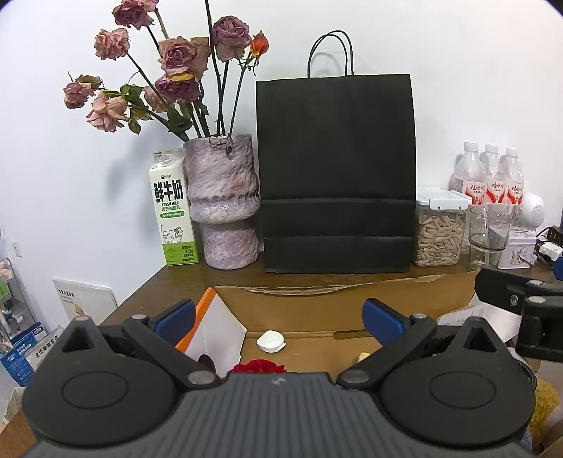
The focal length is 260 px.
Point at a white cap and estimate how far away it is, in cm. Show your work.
Location: (270, 340)
Opposite edges: (260, 350), (282, 334)
Span in the image = sqrt((282 - 260)^2 + (350 - 334)^2) = 27 px
True span ≈ 3.0 cm
Depth = focal length * true span / span in the image = 260 * 3.0 / 27 = 28.9 cm
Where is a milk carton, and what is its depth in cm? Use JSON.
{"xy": [174, 211], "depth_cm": 48.3}
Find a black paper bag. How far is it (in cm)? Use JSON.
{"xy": [334, 176], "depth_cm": 40.0}
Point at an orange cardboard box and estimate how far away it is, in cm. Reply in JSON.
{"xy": [316, 307], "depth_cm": 27.8}
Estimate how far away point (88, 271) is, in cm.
74.0
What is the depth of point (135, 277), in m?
0.694
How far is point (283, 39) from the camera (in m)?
0.422
